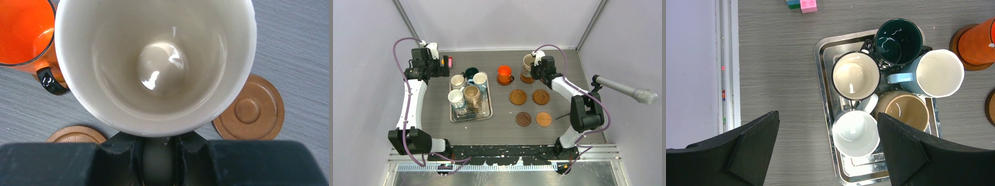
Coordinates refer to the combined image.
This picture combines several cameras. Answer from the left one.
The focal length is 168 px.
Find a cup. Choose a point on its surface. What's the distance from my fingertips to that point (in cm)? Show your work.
Where the fingertips would meet: pixel (158, 115), depth ≈ 14.9 cm
Cup: pixel (155, 62), depth ≈ 15.3 cm
Ahead = object depth − fingertip depth = 15.3 − 14.9 = 0.4 cm
Right of the fingertips ≈ -0.3 cm
Down from the fingertips ≈ -4.8 cm
Distance = √(ahead² + right² + down²) = √(0.4² + (-0.3)² + (-4.8)²) = 4.8 cm
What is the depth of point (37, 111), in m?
0.252
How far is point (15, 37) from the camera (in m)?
0.209
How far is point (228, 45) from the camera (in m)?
0.088
